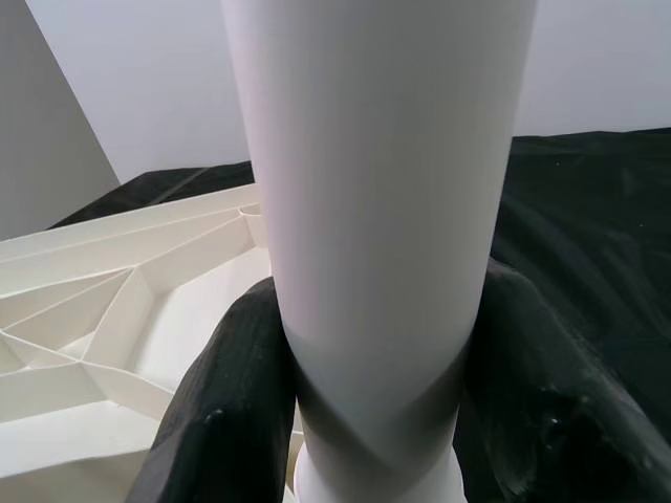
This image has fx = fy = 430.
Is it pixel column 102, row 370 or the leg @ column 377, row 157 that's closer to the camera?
The leg @ column 377, row 157.
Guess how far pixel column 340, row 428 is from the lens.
72 mm.
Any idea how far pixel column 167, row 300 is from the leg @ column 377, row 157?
352 mm.
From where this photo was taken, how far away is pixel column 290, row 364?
72 mm.
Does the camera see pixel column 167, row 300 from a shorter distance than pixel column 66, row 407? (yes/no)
No.
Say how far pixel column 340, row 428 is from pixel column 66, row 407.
291 mm.
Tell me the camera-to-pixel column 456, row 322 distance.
64 mm.
